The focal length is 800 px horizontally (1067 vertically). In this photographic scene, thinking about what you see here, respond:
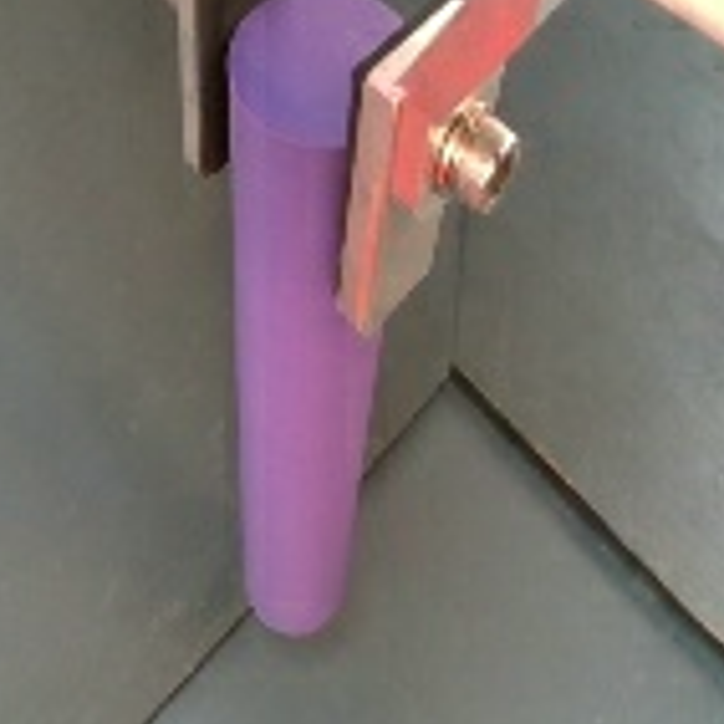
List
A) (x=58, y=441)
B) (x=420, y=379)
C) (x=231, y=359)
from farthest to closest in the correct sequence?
(x=420, y=379), (x=231, y=359), (x=58, y=441)

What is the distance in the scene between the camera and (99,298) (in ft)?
0.818

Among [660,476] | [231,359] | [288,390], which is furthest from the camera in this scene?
[660,476]

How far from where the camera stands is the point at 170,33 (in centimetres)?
25.9

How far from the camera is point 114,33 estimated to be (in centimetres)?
24.7

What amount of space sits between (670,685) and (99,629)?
0.668ft

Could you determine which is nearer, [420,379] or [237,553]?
[237,553]

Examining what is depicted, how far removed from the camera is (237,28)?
145 mm

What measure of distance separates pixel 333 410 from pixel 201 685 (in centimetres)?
13.8

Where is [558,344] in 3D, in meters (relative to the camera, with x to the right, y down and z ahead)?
(0.076, -0.005, 0.326)

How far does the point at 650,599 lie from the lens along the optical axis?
1.043 ft

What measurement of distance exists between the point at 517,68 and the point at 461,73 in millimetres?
230

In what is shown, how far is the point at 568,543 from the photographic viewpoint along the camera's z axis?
325mm

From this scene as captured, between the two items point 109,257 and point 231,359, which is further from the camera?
point 231,359

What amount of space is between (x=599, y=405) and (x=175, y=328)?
0.162m

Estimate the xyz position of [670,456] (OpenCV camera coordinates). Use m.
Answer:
(0.111, 0.026, 0.308)

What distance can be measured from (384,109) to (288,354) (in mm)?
62

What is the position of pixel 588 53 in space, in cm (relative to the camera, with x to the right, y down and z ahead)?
(8.7, -9.0, 32.3)

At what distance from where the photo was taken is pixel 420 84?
117 millimetres

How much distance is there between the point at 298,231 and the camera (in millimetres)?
147

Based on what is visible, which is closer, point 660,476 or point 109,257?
point 109,257

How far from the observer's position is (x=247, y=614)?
29.8 centimetres
